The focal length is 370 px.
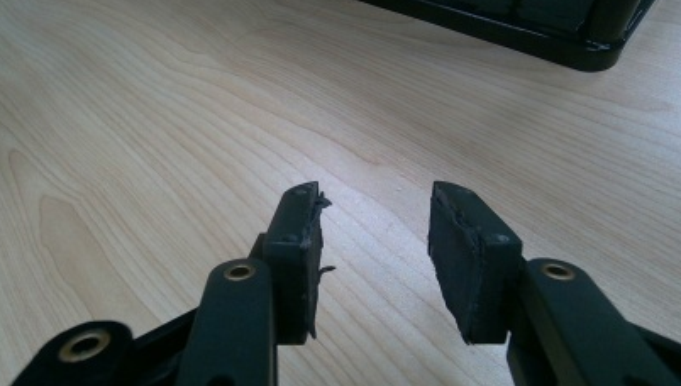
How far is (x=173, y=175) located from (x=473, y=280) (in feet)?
0.575

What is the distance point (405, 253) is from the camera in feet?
0.497

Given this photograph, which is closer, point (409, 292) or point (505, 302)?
point (505, 302)

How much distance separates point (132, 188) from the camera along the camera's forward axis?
20.3cm

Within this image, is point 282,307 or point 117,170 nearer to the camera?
point 282,307

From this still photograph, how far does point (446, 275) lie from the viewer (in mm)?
90

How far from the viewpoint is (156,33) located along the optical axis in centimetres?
27.4

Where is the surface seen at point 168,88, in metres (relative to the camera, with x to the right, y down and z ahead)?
(-0.111, -0.067, 0.238)

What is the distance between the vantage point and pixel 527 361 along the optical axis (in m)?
0.066

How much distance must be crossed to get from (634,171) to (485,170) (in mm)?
57

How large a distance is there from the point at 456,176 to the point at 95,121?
226mm

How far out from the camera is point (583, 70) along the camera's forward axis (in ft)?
0.573

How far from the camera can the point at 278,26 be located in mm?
245

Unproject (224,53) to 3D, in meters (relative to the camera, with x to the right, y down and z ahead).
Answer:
(-0.077, -0.092, 0.244)

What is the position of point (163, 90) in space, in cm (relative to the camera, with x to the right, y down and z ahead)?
(-11.4, -6.6, 23.9)

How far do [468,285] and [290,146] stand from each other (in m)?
0.135

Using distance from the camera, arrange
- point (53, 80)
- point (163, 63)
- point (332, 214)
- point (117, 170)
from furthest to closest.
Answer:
1. point (53, 80)
2. point (163, 63)
3. point (117, 170)
4. point (332, 214)

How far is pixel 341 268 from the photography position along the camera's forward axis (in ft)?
0.506

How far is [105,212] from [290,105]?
0.115 meters

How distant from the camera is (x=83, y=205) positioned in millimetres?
205

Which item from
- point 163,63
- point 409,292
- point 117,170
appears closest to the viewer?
point 409,292

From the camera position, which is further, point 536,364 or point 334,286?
point 334,286
